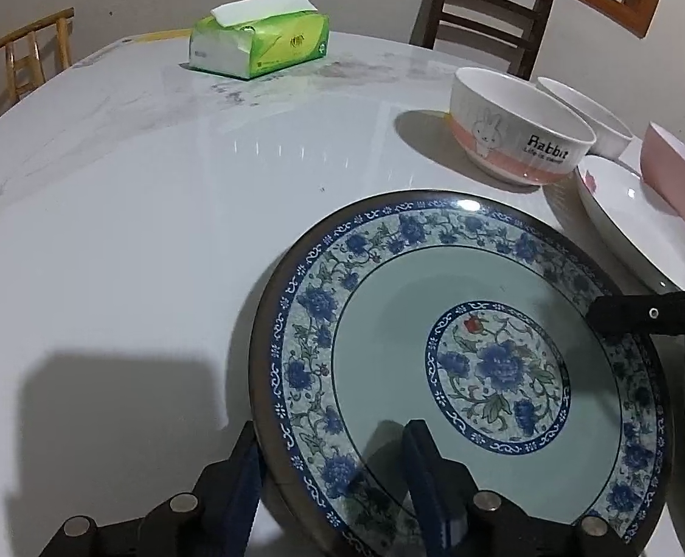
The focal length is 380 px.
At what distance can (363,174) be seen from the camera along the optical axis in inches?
9.02

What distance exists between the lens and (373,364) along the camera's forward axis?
13.5cm

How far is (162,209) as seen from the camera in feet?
0.623

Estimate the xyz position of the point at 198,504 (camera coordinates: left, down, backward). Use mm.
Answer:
(32, 48, -66)

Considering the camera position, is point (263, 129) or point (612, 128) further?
point (612, 128)

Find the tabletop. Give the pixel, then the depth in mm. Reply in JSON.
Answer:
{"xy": [106, 238], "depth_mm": 172}

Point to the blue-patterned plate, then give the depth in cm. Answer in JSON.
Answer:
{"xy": [459, 360], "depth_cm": 14.4}

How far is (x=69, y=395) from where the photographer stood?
0.115 m

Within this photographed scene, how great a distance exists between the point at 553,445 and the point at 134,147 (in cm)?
31.0

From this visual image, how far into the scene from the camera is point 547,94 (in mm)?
257

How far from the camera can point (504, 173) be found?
0.235 m

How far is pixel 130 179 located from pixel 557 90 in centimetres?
41.1

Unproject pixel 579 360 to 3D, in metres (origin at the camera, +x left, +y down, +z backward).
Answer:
(-0.115, 0.035, -0.151)

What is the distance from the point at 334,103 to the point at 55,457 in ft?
1.028

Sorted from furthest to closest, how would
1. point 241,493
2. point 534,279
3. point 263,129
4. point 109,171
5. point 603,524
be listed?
point 263,129 > point 109,171 > point 534,279 > point 241,493 > point 603,524

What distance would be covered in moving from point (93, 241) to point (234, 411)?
0.415ft

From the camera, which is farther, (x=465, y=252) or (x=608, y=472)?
(x=465, y=252)

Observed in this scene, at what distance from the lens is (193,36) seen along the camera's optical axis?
1.041 feet

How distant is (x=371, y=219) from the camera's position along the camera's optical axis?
0.171 meters
